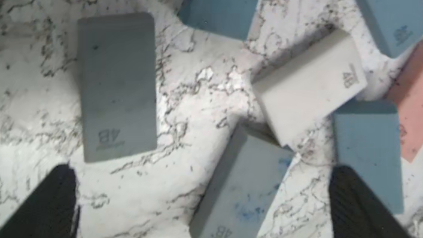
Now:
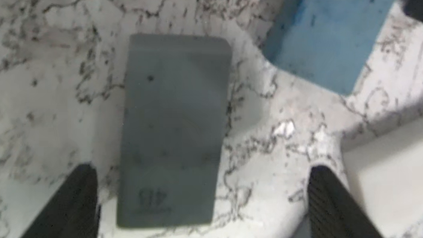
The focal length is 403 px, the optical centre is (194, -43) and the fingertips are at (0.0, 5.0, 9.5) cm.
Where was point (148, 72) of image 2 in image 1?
[93, 44]
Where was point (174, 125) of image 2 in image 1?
[118, 79]
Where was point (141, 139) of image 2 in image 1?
[94, 94]
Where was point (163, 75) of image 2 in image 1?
[105, 45]
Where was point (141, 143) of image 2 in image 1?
[95, 97]
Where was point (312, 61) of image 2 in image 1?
[214, 18]
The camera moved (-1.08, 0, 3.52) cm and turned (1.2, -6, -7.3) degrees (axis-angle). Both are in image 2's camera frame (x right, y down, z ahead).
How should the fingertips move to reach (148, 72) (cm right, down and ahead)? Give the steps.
Same point in image 1: (93, 44)
Lens distortion: small
Corrected for the turn = (93, 44) rotated by (-1.2, 6, 7.3) degrees = (126, 40)
Disparity in y = 40 − 72 = -32 px
Pixels from centre = 40 − (-43) = 83 px
Depth = (focal length × move down − pixels from centre × move ahead) / disparity = (403 × 0 − 83 × 3.52) / (-32) = (0 − 292.16) / (-32) = -292.16 / (-32) = 9.1 cm
Right of the camera = (x − centre x) × depth / focal length = (148 − 194) × 9.1 / 403 = -1.0 cm
Down from the camera = (y − centre y) × depth / focal length = (72 − (-43)) × 9.1 / 403 = 2.6 cm
Offset = (right, down, depth) − fingertips = (-1.0, 2.6, 9.1) − (0.0, 5.0, 9.5) = (-1.0, -2.4, -0.4) cm
Between the fingers? no
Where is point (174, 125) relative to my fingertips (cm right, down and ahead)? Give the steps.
Same point in image 1: (118, 79)
Lens distortion: small
Corrected for the turn = (118, 79) rotated by (-1.2, 6, 7.3) degrees = (145, 78)
Disparity in y = 78 − 125 = -47 px
Pixels from centre = 78 − (-43) = 121 px
Depth = (focal length × move down − pixels from centre × move ahead) / disparity = (403 × 0 − 121 × 3.52) / (-47) = (0 − 425.92) / (-47) = -425.92 / (-47) = 9.1 cm
Right of the camera ≈ -0.5 cm
Down from the camera ≈ 3.5 cm
Offset = (right, down, depth) − fingertips = (-0.5, 3.5, 9.1) − (0.0, 5.0, 9.5) = (-0.5, -1.5, -0.4) cm
Between the fingers? maybe
